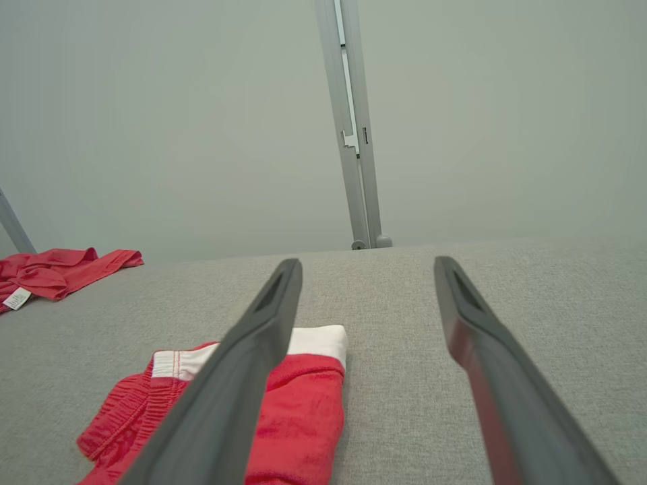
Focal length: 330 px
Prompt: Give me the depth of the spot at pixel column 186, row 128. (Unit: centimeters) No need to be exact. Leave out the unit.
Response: 79

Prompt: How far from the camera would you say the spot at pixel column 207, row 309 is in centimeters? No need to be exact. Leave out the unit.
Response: 40

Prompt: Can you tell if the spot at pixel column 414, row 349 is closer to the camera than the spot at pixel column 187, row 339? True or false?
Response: true

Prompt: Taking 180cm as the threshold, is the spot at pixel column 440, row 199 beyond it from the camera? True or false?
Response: false

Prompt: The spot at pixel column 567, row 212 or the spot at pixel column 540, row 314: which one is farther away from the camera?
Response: spot at pixel column 567, row 212

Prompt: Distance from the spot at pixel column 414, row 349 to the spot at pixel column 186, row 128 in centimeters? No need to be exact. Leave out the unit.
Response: 74

